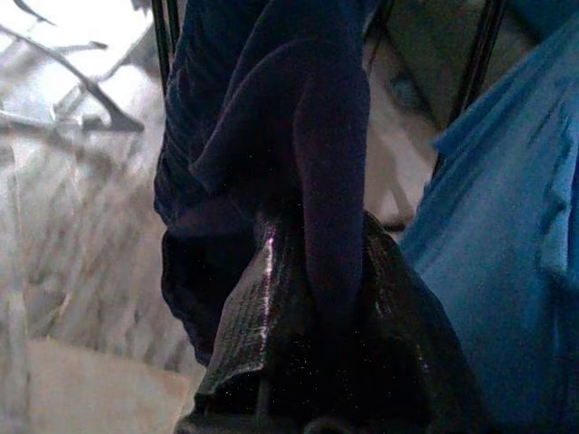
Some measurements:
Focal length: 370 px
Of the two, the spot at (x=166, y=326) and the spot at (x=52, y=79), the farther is the spot at (x=52, y=79).
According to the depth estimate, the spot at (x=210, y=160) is 114mm from the camera.
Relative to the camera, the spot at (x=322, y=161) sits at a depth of 63mm.
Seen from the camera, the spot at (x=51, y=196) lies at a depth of 853mm.
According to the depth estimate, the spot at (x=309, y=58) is 71mm from the camera.
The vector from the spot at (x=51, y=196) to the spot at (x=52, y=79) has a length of 426mm.
